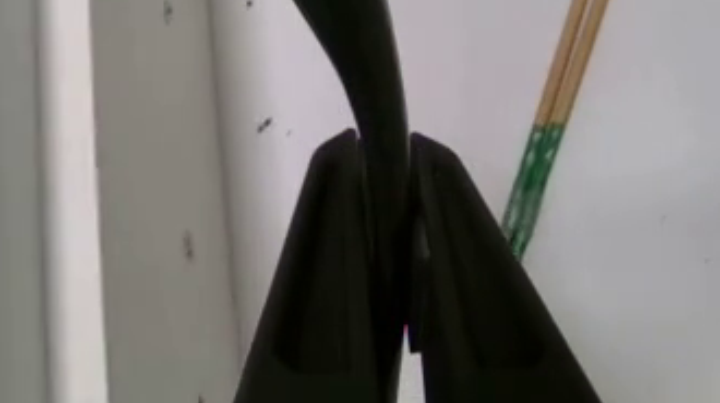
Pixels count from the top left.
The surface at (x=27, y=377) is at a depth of 18.6 cm.
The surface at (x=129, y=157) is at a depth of 23.4 cm.
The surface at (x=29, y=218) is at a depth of 19.7 cm.
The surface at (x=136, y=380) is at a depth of 21.6 cm.
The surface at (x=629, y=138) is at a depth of 32.8 cm.
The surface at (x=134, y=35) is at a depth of 25.3 cm.
